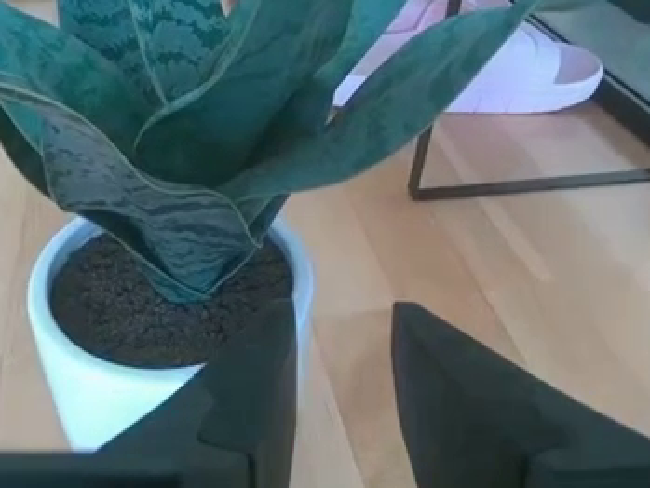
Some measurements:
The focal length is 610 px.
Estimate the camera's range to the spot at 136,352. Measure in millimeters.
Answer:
189 mm.
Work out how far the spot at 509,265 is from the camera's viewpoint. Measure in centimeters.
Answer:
34.1 cm.
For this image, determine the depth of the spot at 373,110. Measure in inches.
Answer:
5.0 in.
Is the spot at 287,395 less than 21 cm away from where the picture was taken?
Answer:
Yep.
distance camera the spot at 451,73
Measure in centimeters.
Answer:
11.0 cm.
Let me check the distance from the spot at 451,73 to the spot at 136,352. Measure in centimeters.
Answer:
13.2 cm.
